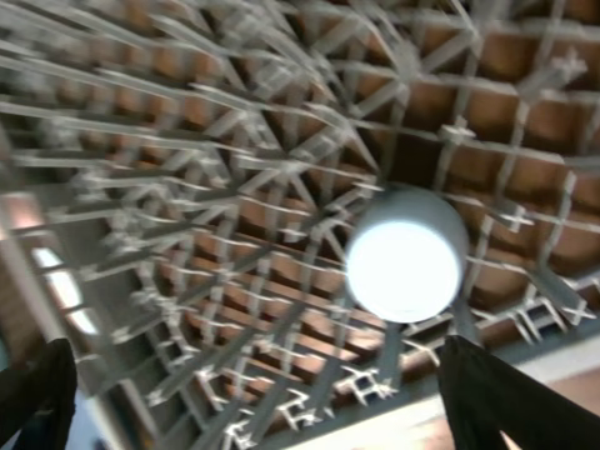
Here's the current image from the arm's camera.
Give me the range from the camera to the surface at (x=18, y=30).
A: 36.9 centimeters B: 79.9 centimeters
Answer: A
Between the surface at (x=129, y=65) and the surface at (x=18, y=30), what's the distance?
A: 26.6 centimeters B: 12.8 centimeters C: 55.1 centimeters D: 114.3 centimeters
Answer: B
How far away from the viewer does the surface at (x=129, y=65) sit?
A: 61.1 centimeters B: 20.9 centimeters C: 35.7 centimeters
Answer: C
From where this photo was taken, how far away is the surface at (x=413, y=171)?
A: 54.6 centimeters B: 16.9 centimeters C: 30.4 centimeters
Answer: C
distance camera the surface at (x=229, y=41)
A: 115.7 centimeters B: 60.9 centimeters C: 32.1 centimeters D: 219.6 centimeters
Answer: C
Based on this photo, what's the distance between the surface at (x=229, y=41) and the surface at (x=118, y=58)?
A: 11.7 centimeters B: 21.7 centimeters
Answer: A
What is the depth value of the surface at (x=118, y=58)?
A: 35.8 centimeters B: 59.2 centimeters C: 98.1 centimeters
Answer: A
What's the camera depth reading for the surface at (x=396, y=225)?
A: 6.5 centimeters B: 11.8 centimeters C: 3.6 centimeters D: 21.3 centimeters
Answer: D
